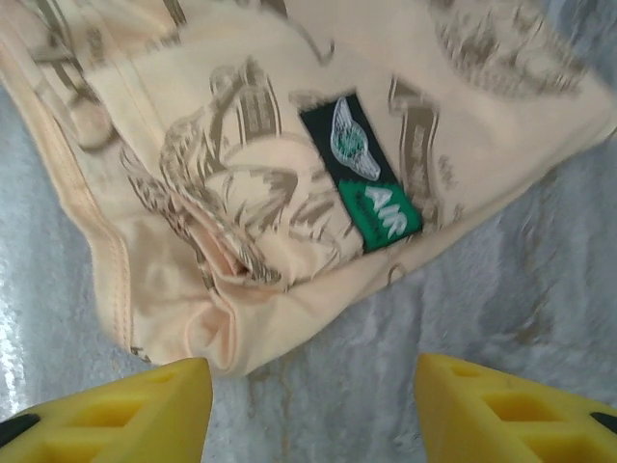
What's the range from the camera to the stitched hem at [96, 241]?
about 0.151 m
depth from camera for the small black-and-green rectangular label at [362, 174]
about 0.182 m
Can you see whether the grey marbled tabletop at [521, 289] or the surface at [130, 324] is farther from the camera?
the grey marbled tabletop at [521, 289]
